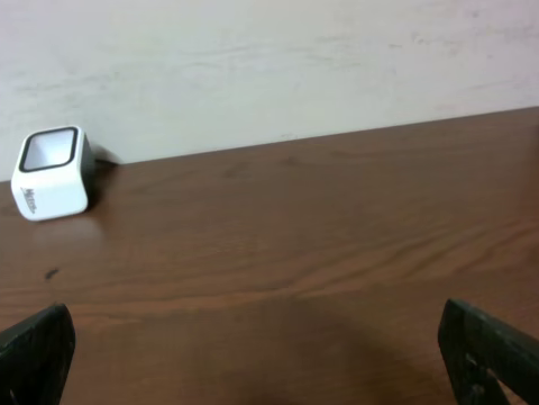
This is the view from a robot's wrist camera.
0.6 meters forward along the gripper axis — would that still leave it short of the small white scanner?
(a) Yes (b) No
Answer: (b)
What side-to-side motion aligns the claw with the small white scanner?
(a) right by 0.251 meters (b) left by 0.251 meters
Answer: (b)
